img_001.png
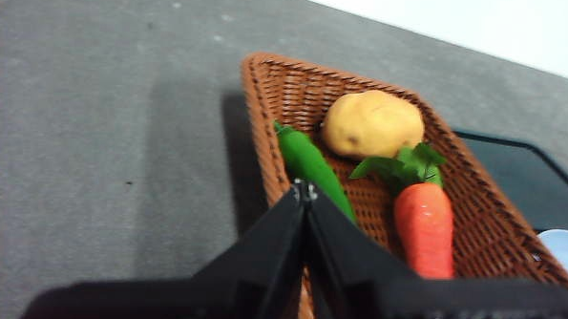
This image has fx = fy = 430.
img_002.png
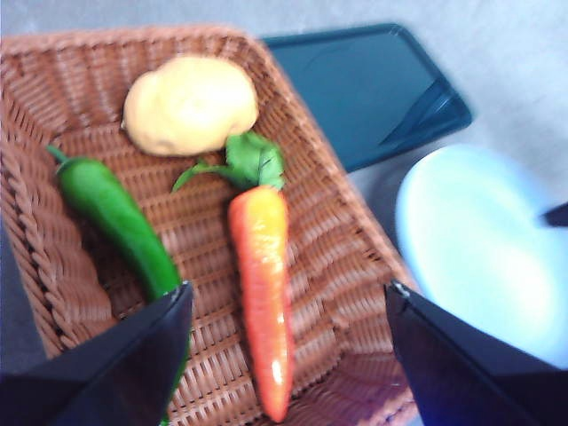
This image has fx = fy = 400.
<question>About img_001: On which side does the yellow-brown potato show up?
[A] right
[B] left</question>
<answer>[A]</answer>
